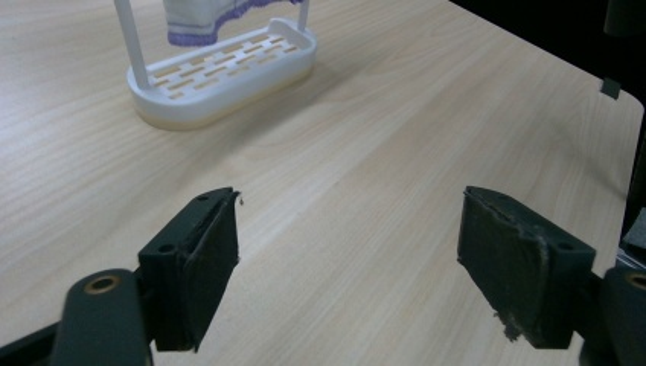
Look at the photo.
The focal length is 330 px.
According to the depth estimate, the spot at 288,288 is 0.182 m from the camera.
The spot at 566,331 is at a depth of 0.068 m.
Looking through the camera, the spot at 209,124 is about 0.246 m away.
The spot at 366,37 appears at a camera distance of 0.378 m.
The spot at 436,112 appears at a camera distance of 0.314 m.
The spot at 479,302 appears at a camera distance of 0.200 m.
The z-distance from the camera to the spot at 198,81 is 0.256 m.
